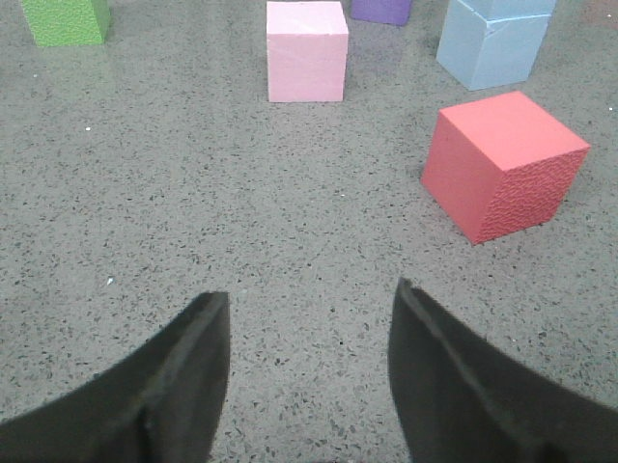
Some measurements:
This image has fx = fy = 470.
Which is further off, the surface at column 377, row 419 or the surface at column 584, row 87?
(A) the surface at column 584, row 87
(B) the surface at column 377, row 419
A
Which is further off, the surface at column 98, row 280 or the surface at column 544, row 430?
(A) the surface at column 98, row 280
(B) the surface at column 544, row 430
A
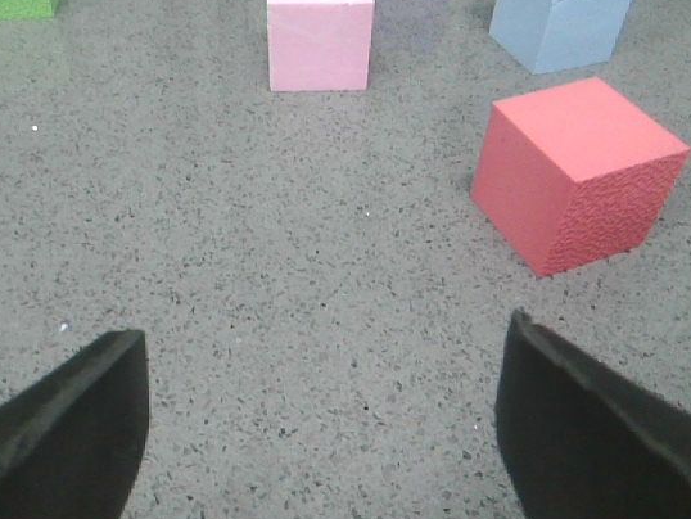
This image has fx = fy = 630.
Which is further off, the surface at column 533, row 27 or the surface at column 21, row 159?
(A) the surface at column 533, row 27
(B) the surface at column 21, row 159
A
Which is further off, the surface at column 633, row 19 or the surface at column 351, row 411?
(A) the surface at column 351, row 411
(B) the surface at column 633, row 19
B
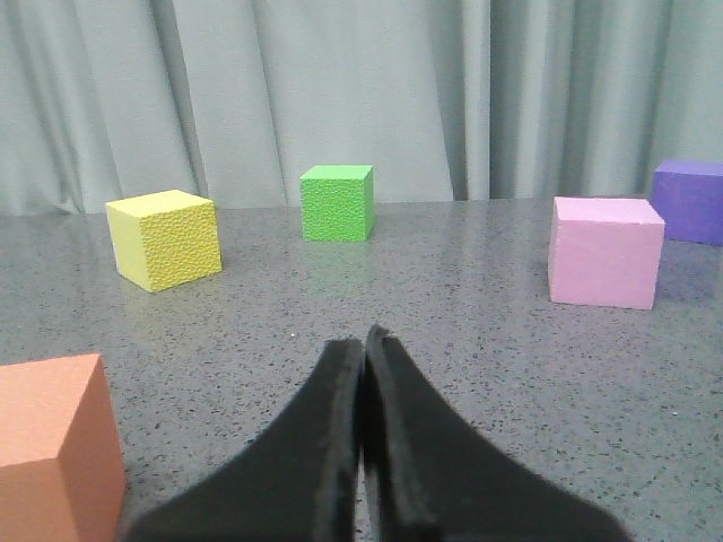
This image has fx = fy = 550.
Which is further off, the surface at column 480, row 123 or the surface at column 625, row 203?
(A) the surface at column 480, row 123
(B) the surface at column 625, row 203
A
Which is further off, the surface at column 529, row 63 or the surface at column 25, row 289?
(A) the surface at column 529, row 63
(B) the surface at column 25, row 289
A
